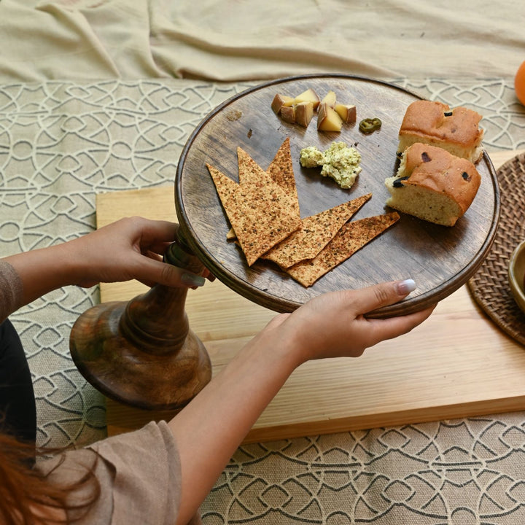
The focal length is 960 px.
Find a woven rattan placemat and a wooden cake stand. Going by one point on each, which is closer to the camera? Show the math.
Woven rattan placemat: at (502, 252), depth ≈ 108.5 cm
Wooden cake stand: at (205, 227), depth ≈ 83.2 cm
Depths: 83.2 < 108.5
Closer: wooden cake stand
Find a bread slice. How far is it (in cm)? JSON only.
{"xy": [433, 184], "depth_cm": 83.3}
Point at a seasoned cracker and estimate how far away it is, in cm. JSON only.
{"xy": [342, 246], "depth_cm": 82.8}
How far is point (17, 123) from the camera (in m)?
1.301
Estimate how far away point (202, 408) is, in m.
0.756
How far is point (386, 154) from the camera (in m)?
0.897
